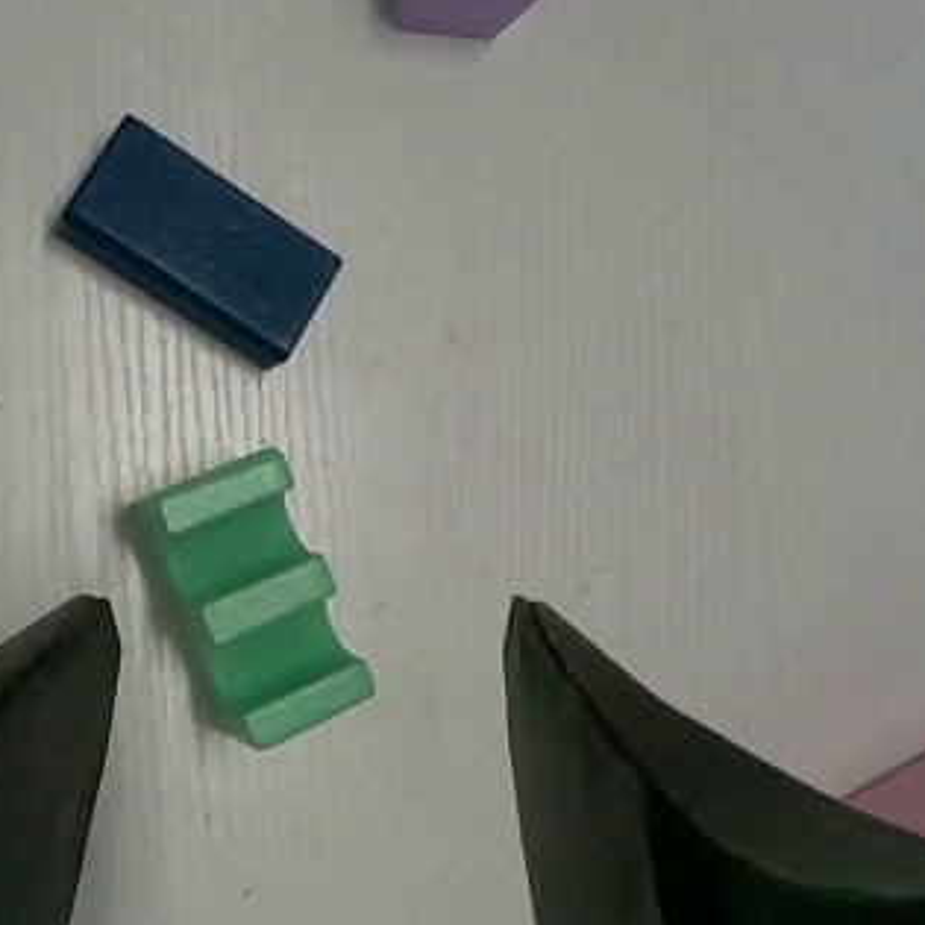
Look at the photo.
is the blue block at (157, 218) down or up from the green block at (248, 588) in the frame -> up
Is the blue block at (157, 218) wider than 2 in in width? Answer yes or no. -> no
In the robot's view, is the green block at (248, 588) wider than 3 in? Answer yes or no. -> no
Left or right: in which direction does the green block at (248, 588) need to move to be horizontally centred, with the camera kept still? -> right
